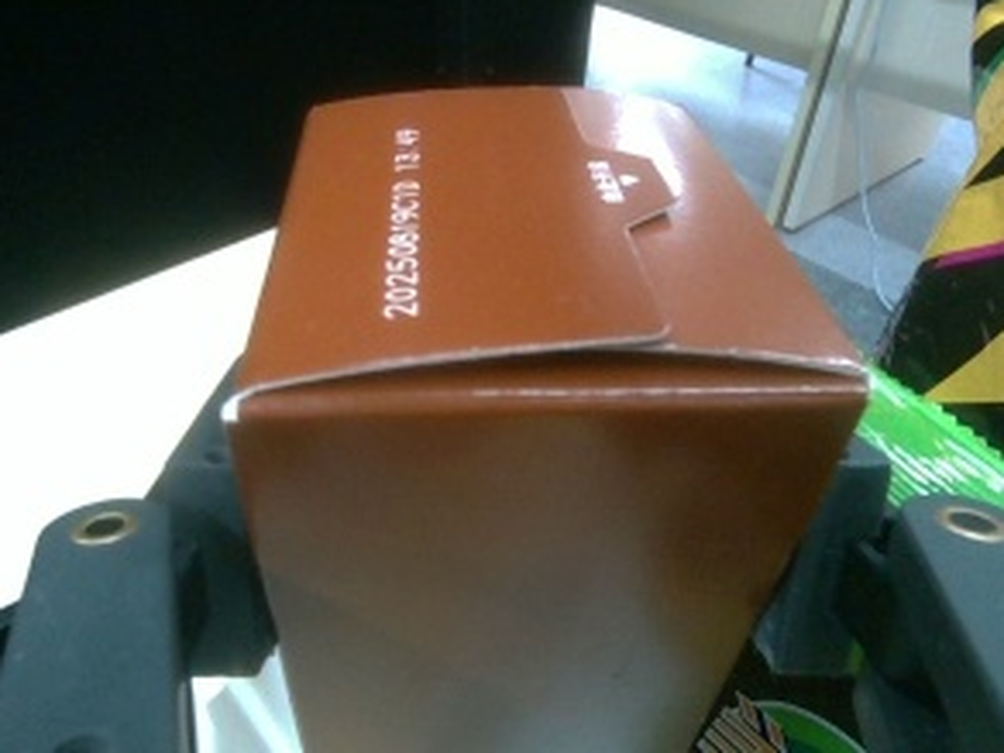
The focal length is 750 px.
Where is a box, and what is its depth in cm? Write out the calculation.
Location: (544, 407)
Opposite edges: (228, 421), (854, 421)
Apparent span = 854 − 228 = 626 px
True span ≈ 5.1 cm
Distance = focal length × true span / apparent span = 750 × 5.1 / 626 = 6.1 cm
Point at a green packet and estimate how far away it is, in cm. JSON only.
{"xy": [943, 462], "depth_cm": 12.6}
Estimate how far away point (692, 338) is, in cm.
6.1
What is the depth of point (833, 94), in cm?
137.4
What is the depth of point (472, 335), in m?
0.062
